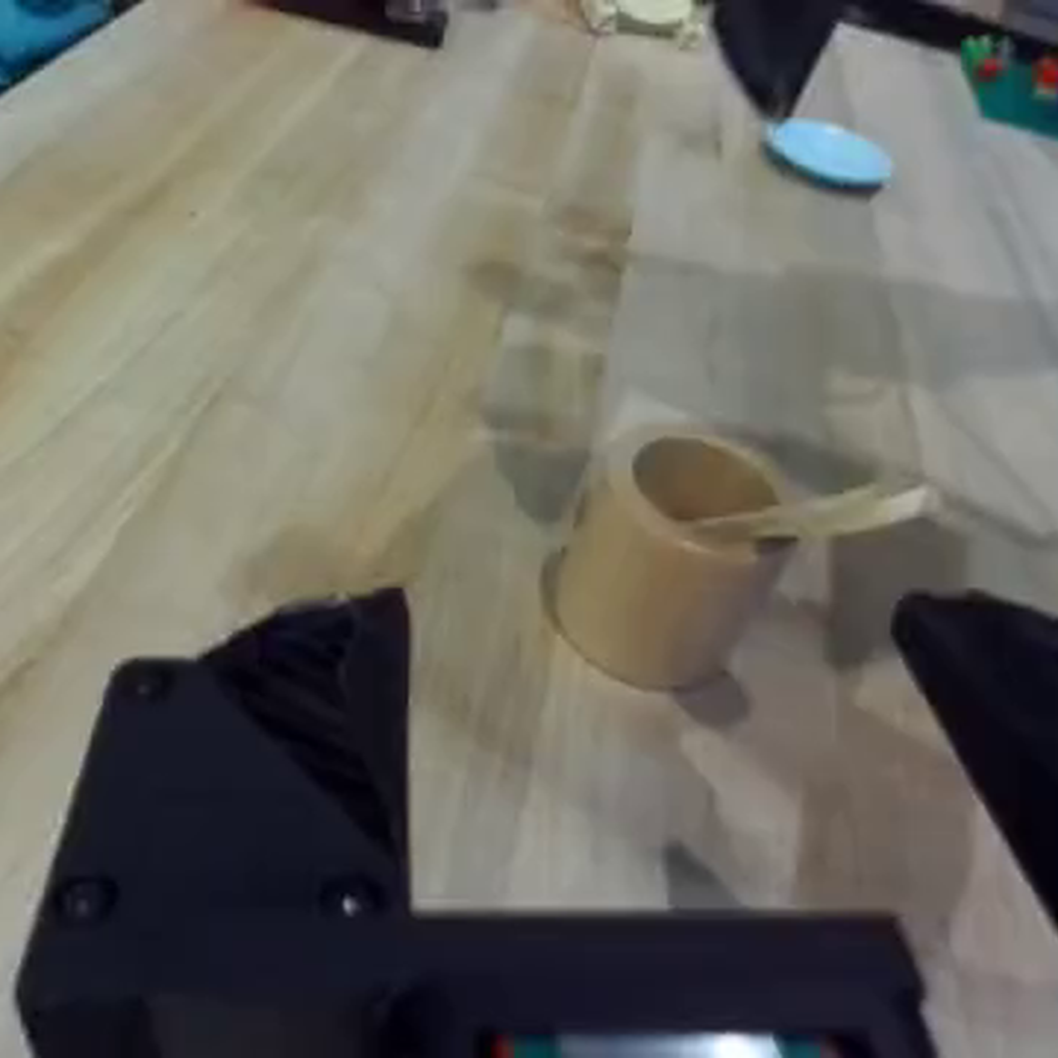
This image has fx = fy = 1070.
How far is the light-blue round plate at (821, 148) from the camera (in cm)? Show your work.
Physical size: about 7.9 cm
Edges: (767, 133), (893, 175)
Size in pixels = sqrt((893 - 767)^2 + (175 - 133)^2) = 133 px
Depth = focal length * physical size / size in pixels = 1070 * 7.9 / 133 = 63.6 cm
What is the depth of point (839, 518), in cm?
27.0
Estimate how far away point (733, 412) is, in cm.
44.1
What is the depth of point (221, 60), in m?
0.606
